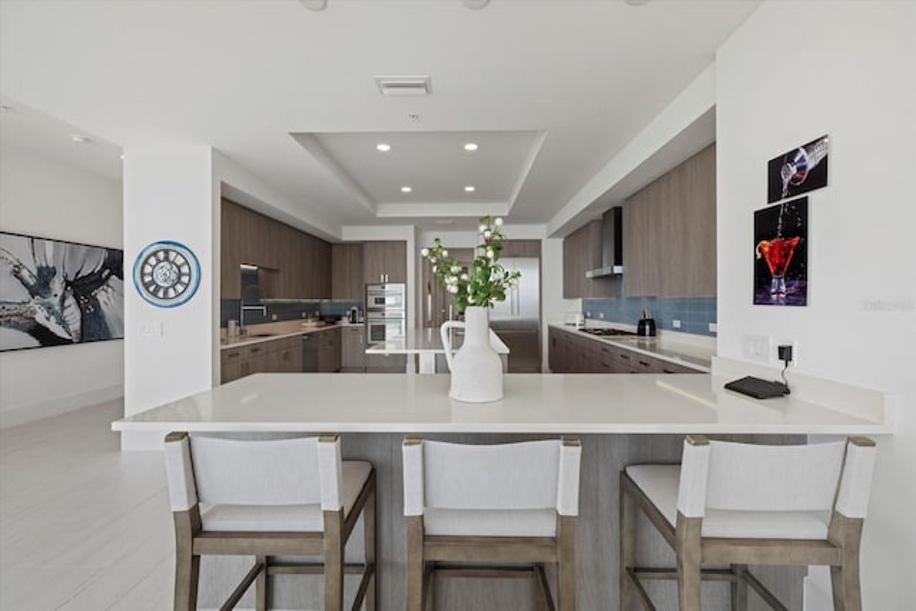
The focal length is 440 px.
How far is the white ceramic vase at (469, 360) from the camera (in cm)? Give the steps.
Edge pixels: (469, 306), (480, 402)
Physical size ≈ 36.7 cm
Apparent size = √((480 - 469)² + (402 - 306)²) = 97 px
Depth = focal length · physical size / apparent size = 440 · 36.7 / 97 = 166.5 cm
